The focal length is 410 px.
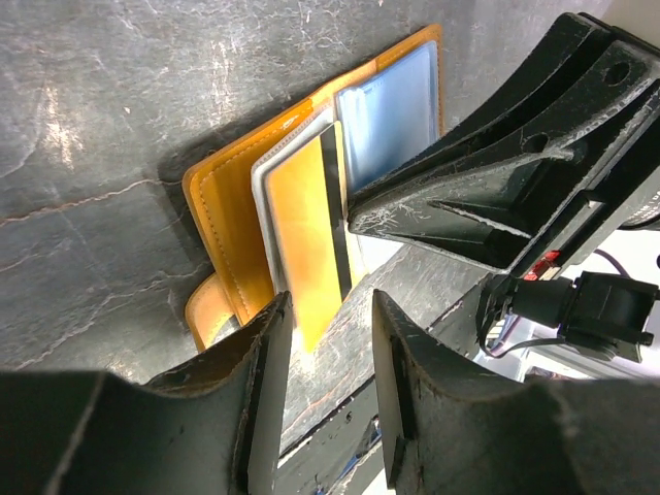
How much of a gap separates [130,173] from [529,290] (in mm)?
457

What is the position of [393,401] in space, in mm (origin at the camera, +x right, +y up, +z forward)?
(13, -34, 90)

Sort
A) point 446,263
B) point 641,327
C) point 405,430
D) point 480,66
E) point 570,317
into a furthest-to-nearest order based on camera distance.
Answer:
point 570,317 → point 641,327 → point 446,263 → point 480,66 → point 405,430

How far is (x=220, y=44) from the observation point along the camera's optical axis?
11.9 cm

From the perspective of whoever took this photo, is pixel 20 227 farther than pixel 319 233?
No

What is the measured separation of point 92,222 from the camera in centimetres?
10.6

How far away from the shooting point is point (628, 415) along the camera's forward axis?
0.03 m

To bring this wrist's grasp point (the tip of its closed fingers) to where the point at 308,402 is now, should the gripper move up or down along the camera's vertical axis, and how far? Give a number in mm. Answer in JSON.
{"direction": "down", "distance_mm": 66}

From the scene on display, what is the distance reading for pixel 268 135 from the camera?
133 mm

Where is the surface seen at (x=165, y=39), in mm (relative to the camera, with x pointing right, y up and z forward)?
(-45, 55, 106)

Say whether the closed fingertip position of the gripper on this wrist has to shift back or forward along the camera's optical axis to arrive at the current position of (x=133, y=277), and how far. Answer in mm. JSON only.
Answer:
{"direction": "back", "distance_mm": 29}

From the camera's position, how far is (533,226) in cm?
17.8

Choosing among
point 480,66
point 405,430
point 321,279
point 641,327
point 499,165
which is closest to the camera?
point 405,430

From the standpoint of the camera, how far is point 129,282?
12.0 cm

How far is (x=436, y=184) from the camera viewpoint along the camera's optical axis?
16.8 cm

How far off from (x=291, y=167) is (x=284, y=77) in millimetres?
32

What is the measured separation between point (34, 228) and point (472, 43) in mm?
243

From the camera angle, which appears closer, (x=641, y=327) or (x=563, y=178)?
(x=563, y=178)

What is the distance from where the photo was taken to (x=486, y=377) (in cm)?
7.2

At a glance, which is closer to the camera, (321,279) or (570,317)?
(321,279)

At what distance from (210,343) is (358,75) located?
0.12 m

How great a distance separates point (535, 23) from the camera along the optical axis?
12.31 inches

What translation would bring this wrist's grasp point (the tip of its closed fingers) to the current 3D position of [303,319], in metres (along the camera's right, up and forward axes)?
(-0.012, -0.010, 0.024)

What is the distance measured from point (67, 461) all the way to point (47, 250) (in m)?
0.09

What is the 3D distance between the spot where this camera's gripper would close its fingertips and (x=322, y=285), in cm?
3.1

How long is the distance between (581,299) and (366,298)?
1.030 ft

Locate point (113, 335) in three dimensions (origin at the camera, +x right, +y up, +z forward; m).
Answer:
(-0.067, -0.026, 0.121)
